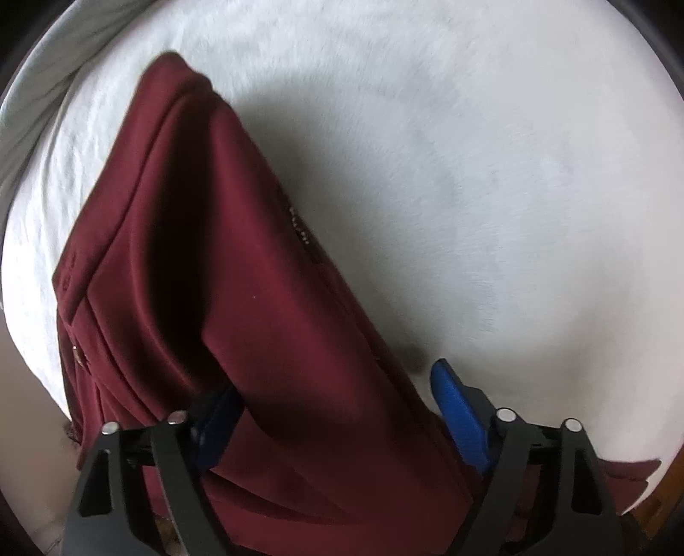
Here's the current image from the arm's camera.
- Looking at this photo, what's the depth of the point at 316,166? Measure in millimetres. Number only.
= 126
- depth of the point at 517,429
Measure in millimetres. Number only.
= 61
- How far are the point at 517,429 and the point at 316,166 from each other? Measure in millimetres. Number only.
= 143
